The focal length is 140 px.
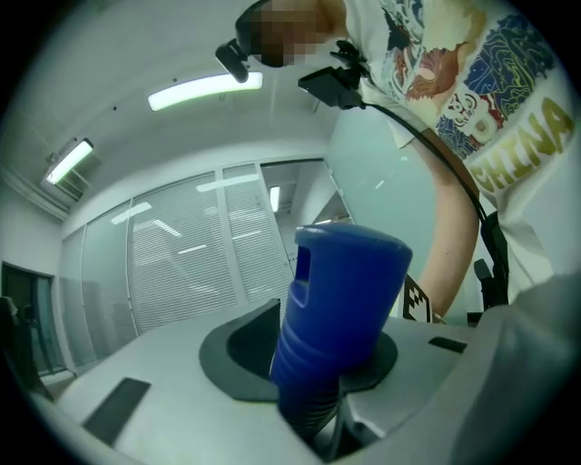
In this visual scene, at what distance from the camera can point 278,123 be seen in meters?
1.892

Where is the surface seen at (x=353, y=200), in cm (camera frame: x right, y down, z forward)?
(70.0, -41.9, 156.2)

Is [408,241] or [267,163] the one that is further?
[267,163]

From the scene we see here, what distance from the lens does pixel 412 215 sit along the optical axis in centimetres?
98.2

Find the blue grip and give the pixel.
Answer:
(340,308)

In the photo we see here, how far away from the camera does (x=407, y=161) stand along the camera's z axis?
88.9 centimetres

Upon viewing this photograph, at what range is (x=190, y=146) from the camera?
1456 millimetres

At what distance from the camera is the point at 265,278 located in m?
1.213

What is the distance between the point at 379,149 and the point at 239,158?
1.596 metres

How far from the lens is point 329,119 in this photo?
77.15 inches

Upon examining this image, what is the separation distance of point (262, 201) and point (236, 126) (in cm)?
145.8

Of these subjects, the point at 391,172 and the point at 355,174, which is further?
the point at 355,174

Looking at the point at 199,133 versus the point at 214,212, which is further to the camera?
the point at 199,133

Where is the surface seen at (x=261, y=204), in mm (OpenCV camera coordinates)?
(-364, -322, 1426)

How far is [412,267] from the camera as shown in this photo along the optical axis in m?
1.054

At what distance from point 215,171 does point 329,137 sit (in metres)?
1.866

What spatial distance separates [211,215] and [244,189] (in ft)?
1.525

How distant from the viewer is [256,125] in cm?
178.3
